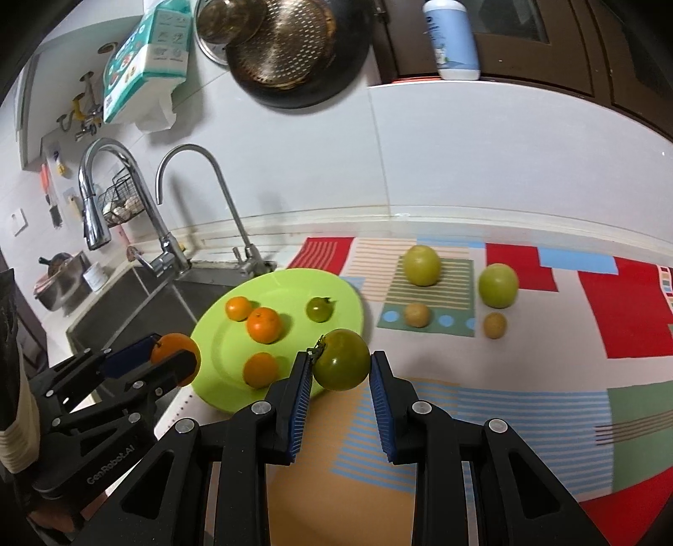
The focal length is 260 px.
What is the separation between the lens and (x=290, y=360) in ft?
0.847

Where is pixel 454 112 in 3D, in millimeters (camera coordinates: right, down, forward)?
(147, -226, 251)

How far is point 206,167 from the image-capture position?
445mm

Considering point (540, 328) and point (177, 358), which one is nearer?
point (177, 358)

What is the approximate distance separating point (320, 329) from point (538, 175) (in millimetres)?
358

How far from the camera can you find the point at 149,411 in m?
0.093

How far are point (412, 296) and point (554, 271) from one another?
215mm

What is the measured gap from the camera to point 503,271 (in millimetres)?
239

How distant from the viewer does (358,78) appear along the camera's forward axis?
26.1 cm

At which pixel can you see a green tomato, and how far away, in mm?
(341, 359), 106 mm

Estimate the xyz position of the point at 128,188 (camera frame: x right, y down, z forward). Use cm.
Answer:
(-67.2, -32.0, 57.0)

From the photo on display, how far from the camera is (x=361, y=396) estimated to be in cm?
21.7

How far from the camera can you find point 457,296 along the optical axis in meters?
0.285

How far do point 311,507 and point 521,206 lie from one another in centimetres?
42.8

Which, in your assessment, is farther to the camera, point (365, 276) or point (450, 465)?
point (365, 276)

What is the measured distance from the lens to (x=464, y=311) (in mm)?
266

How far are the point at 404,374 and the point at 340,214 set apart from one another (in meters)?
0.286

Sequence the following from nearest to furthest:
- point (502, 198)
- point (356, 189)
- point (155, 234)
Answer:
1. point (502, 198)
2. point (356, 189)
3. point (155, 234)
